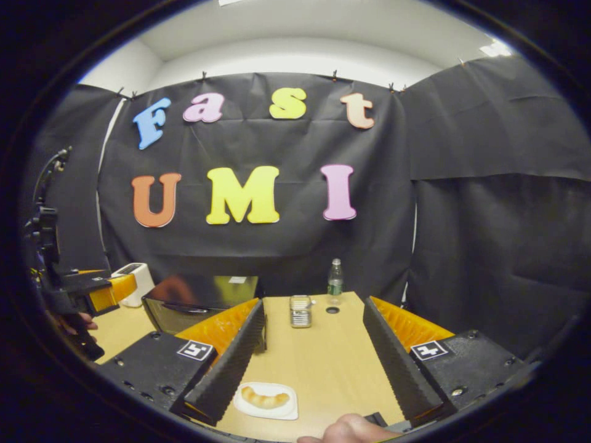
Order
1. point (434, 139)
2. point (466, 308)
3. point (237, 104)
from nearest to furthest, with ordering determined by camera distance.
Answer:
point (466, 308) < point (434, 139) < point (237, 104)

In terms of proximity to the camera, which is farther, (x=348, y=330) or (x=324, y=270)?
(x=324, y=270)

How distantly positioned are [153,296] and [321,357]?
0.512 m

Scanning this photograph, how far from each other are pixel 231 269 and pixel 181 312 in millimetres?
494

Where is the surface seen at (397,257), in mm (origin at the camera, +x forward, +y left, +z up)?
(1023, -591, -238)

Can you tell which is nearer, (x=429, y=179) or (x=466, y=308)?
(x=466, y=308)

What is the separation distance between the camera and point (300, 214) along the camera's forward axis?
964 mm

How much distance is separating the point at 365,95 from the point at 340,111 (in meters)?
0.250

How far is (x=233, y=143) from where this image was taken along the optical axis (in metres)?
0.904

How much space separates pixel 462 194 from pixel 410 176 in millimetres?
388

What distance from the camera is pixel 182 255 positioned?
0.866 metres

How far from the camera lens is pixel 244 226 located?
94.0 cm

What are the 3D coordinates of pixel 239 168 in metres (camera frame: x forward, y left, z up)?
(0.926, 0.283, 0.297)

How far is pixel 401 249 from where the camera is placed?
3.338ft

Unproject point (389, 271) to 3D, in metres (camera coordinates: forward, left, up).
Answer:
(1.032, -0.548, -0.331)

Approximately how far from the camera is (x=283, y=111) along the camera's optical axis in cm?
91.5

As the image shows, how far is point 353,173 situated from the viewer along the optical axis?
0.959 metres

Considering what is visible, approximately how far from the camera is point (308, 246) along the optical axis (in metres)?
0.967

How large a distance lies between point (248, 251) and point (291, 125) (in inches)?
30.24

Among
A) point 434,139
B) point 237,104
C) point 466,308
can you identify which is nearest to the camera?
point 466,308

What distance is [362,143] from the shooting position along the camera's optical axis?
0.948m

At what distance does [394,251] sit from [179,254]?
116.8cm

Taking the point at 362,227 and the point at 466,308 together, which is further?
the point at 362,227
